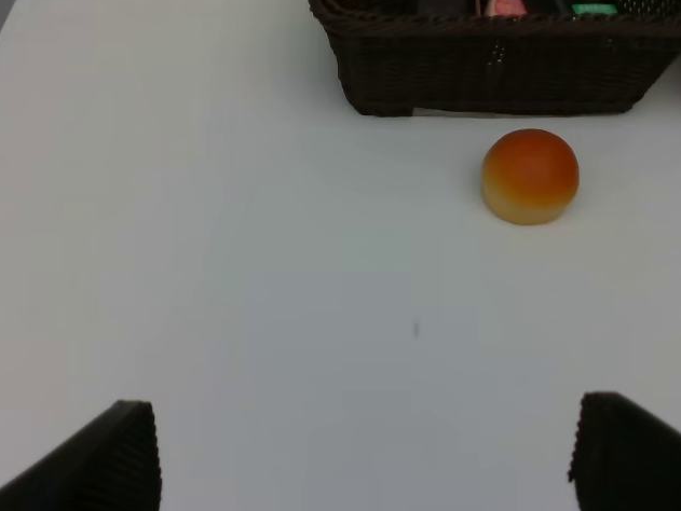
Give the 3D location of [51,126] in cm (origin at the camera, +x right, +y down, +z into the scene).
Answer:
(-22.7, -10.1, 52.1)

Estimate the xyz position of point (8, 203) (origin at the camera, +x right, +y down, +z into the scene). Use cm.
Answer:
(-23.7, -3.7, 47.5)

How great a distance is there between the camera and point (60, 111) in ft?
1.742

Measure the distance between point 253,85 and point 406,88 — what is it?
5.37 inches

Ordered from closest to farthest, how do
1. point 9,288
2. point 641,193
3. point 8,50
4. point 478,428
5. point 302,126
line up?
point 478,428, point 9,288, point 641,193, point 302,126, point 8,50

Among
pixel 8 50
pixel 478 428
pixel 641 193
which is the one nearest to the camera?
pixel 478 428

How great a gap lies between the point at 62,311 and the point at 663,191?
1.397 feet

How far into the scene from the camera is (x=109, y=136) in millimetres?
515

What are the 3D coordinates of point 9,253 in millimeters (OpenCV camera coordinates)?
(-223, -1, 449)

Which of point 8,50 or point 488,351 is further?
point 8,50

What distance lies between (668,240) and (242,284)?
0.966 feet

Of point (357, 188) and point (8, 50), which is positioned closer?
point (357, 188)

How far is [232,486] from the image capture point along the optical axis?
1.168 feet

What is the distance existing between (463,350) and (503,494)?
87 millimetres

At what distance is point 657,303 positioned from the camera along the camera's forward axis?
0.425m

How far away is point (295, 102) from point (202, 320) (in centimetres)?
21.2

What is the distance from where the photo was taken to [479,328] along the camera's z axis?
415 mm

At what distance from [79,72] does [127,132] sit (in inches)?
3.48

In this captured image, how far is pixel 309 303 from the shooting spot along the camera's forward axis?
1.397 feet

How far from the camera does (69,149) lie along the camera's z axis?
50.7cm

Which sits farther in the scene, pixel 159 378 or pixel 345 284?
pixel 345 284

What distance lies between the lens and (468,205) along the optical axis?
0.475 m

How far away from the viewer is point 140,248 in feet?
1.481
